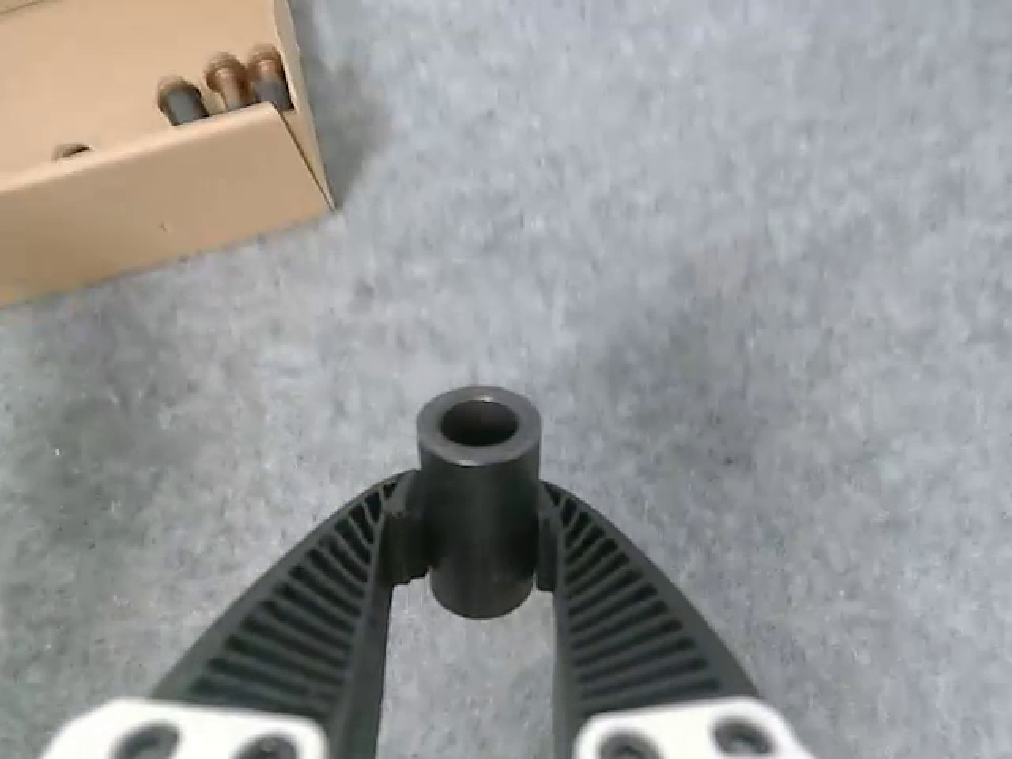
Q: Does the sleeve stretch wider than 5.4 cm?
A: No.
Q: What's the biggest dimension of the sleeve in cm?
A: 4.2
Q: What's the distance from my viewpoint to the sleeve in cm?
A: 11.3
